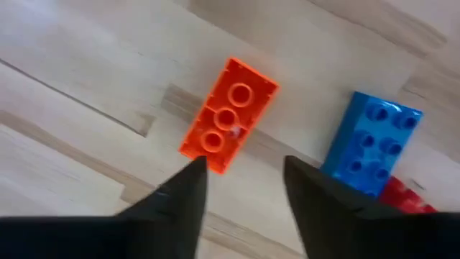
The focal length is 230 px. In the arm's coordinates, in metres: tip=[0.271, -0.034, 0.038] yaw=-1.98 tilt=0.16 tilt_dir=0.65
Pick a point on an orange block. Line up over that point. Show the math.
Orange block: at (245, 90)
Spot straight below the gripper: (255, 135)
Offset right in the image ≈ -0.006 m
Offset up in the image ≈ 0.032 m
Image right, in the arm's axes = (cos(yaw), sin(yaw)) = (cos(-1.98), sin(-1.98)) = (-0.398, -0.917)
Image up, in the arm's axes = (-sin(yaw), cos(yaw)) = (0.917, -0.398)
Move = offset right * image right + offset up * image up = -0.006 * (-0.398, -0.917) + 0.032 * (0.917, -0.398) = (0.032, -0.007) m
Target = tip + move = (0.271, -0.034) + (0.032, -0.007) = (0.303, -0.041) m
Distance to move = sqrt(0.032^2 + (-0.007)^2) = 0.033 m
Lined up to begin with (within 0.02 m)? 0.033 >= 0.02, so no
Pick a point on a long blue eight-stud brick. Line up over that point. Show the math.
Long blue eight-stud brick: at (379, 121)
Spot straight below the gripper: (255, 135)
Offset right in the image ≈ 0.068 m
Offset up in the image ≈ 0.016 m
Image right, in the arm's axes = (cos(yaw), sin(yaw)) = (cos(-1.98), sin(-1.98)) = (-0.398, -0.917)
Image up, in the arm's axes = (-sin(yaw), cos(yaw)) = (0.917, -0.398)
Move = offset right * image right + offset up * image up = 0.068 * (-0.398, -0.917) + 0.016 * (0.917, -0.398) = (-0.012, -0.069) m
Target = tip + move = (0.271, -0.034) + (-0.012, -0.069) = (0.259, -0.103) m
Distance to move = sqrt((-0.012)^2 + (-0.069)^2) = 0.070 m
Lined up to begin with (within 0.02 m)? 0.070 >= 0.02, so no
